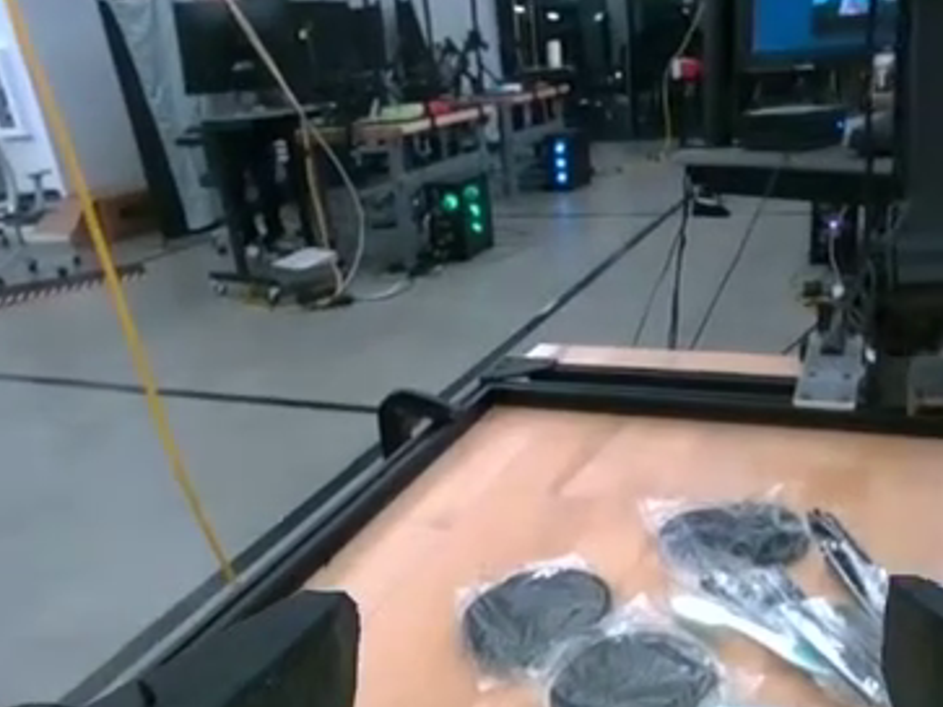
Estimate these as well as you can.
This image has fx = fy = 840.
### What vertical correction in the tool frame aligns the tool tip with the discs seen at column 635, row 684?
A correction of 0.197 metres down.

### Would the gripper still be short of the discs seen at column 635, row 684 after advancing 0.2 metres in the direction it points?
yes

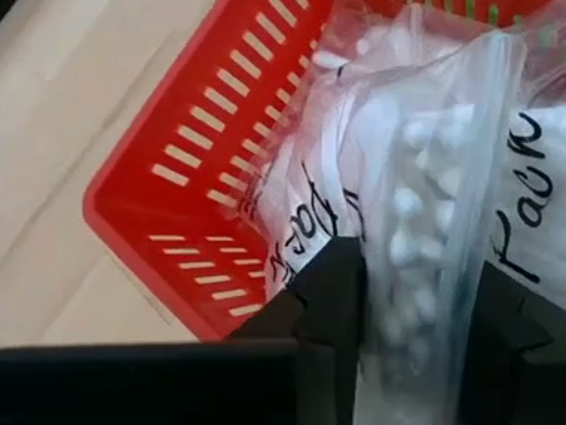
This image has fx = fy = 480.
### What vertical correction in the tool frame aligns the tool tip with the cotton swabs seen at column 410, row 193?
A correction of 0.022 metres up.

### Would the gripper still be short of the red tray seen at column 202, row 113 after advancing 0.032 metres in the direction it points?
yes

